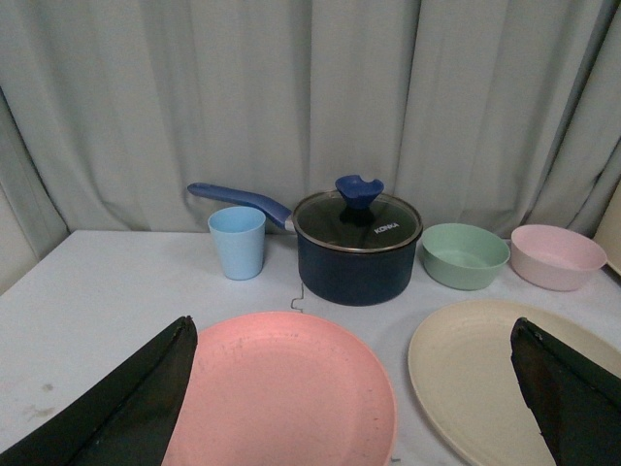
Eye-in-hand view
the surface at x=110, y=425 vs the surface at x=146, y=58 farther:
the surface at x=146, y=58
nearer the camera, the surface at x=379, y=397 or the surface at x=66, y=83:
the surface at x=379, y=397
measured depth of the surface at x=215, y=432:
344 millimetres
